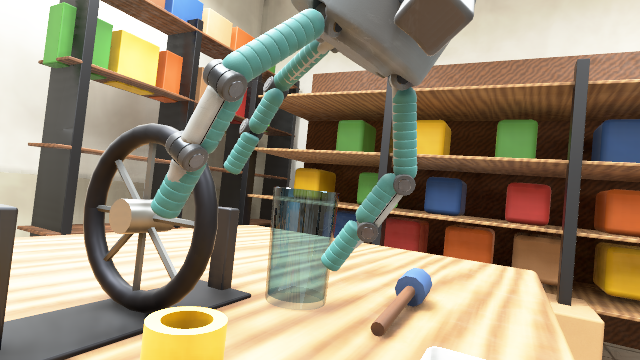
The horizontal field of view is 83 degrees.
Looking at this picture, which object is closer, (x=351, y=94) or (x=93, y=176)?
(x=93, y=176)

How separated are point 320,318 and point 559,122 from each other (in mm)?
3163

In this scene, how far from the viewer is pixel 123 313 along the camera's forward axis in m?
0.38

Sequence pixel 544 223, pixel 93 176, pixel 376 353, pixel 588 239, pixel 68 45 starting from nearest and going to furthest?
pixel 376 353 → pixel 93 176 → pixel 68 45 → pixel 544 223 → pixel 588 239

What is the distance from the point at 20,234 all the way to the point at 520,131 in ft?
11.47

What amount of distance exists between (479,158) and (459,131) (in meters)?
1.02

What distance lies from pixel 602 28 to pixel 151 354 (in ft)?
13.00

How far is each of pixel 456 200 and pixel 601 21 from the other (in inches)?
80.01

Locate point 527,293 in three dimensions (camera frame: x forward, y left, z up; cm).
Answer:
(68.2, -38.7, -21.2)

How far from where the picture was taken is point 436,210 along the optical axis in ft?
8.88

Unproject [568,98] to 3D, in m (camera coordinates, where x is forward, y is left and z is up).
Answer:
(2.326, -1.582, 0.519)

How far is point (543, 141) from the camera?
9.617 feet

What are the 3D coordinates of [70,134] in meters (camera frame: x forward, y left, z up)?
(2.109, 1.440, 0.263)

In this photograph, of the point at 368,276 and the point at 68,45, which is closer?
the point at 368,276

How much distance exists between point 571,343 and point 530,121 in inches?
54.97

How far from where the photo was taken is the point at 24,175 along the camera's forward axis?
2499 mm

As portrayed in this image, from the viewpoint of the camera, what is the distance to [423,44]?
0.505ft

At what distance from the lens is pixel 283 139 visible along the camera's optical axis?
419.5 cm

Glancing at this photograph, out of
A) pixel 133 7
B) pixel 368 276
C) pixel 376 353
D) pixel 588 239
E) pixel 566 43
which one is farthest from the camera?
pixel 566 43

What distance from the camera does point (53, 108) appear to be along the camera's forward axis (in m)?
2.21

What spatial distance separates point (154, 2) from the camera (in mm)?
2630

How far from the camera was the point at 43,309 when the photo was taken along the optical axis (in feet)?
1.24

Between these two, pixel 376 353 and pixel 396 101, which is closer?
pixel 396 101
